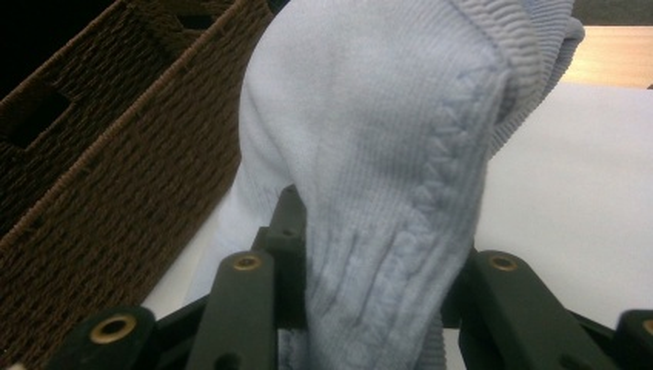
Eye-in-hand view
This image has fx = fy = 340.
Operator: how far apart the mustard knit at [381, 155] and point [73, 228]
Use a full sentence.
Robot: I can't find the mustard knit in this picture.
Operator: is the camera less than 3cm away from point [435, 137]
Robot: No
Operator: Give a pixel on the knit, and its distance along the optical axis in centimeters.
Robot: [370, 154], 7.1cm
